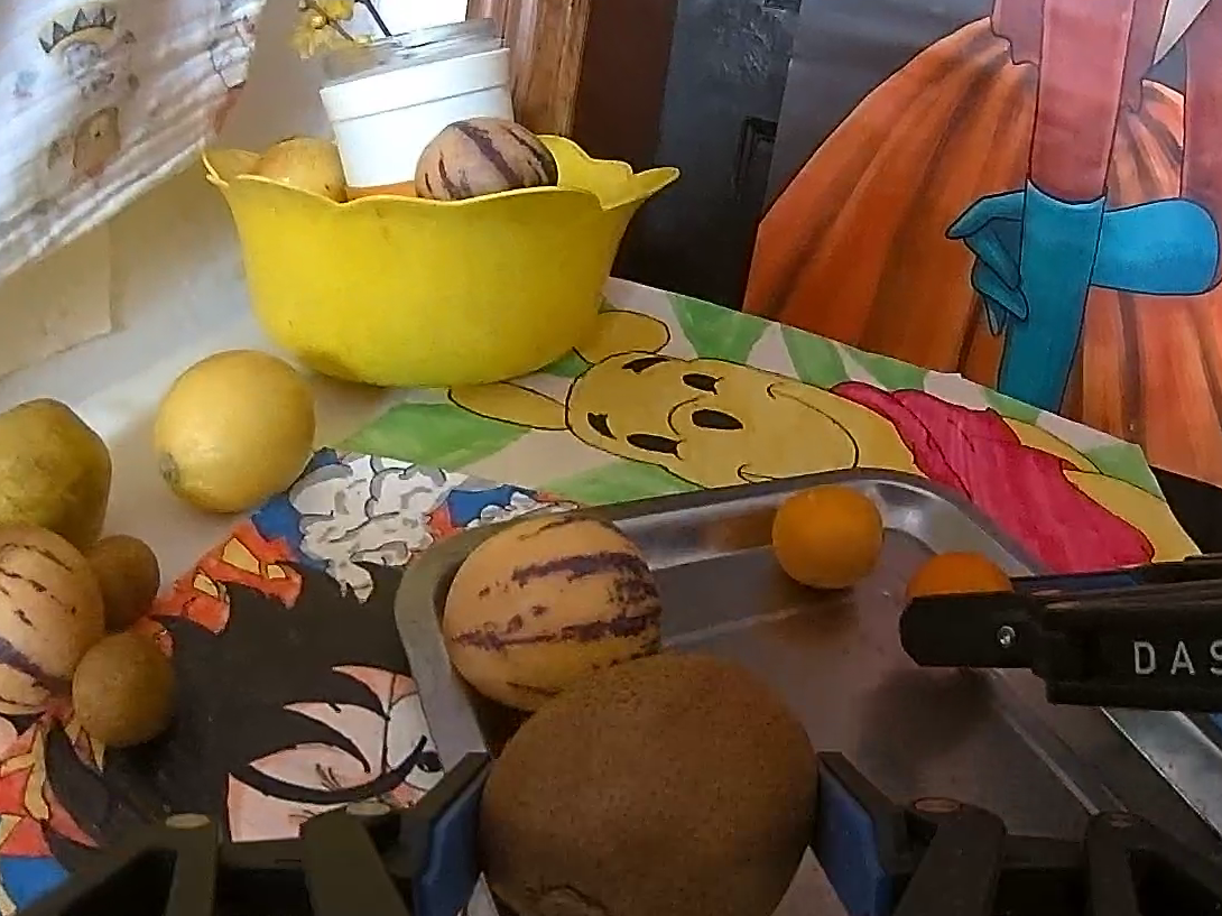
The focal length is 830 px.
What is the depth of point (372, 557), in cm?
25.2
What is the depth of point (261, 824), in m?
0.16
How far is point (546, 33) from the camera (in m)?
0.41
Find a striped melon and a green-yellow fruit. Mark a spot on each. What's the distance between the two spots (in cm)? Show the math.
Striped melon: at (549, 609), depth ≈ 18.1 cm
Green-yellow fruit: at (25, 480), depth ≈ 18.7 cm
Difference in the image plane ≈ 16.0 cm
Depth difference = 18.7 - 18.1 = 0.6 cm
Total distance = √(difference in the image plane² + depth difference²) = √(16.0² + 0.6²) = 16.0 cm
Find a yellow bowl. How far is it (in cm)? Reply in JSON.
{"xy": [432, 284], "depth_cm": 29.5}
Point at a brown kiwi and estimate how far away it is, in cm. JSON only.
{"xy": [646, 806], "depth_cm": 11.5}
